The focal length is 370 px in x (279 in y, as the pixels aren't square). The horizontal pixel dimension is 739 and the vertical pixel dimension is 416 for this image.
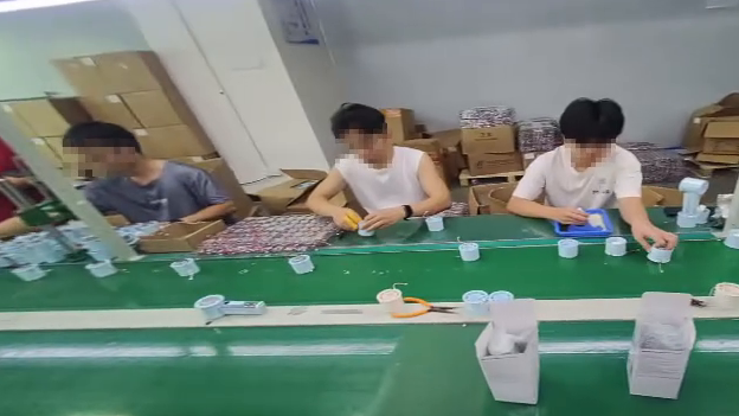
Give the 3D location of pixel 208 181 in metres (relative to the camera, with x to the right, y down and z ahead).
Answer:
(-0.728, -0.160, 2.145)

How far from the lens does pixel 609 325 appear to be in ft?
2.36

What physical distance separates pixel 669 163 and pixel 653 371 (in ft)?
11.50

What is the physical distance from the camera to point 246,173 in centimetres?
462.4

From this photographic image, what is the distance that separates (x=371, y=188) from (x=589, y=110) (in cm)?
98.2

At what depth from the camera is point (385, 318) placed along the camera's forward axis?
0.92 m

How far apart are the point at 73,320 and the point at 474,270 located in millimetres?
1048

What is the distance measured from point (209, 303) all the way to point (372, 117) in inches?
33.46

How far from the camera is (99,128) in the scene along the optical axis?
2004 millimetres

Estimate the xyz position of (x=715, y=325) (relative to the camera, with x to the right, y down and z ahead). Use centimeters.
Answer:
(75.3, 34.5, 63.5)

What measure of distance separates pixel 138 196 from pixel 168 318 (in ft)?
4.38

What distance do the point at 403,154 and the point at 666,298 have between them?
125.1cm

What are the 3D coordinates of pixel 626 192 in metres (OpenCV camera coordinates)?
(0.898, -0.082, 1.149)

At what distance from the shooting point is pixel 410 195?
1.60m

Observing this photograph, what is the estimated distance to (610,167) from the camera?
3.939 feet

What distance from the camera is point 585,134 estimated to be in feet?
3.49

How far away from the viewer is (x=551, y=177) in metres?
1.35

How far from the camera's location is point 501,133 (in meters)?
3.37
